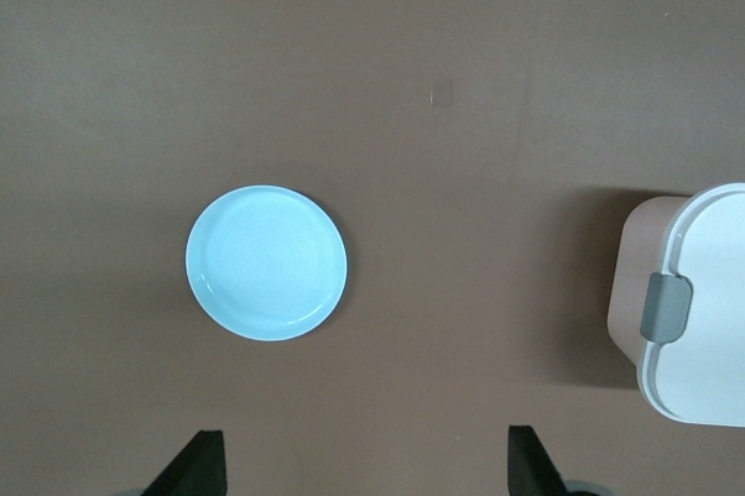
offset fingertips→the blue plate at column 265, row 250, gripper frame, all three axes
Left by 14.9 cm / up by 3.4 cm / forward by 40.6 cm.

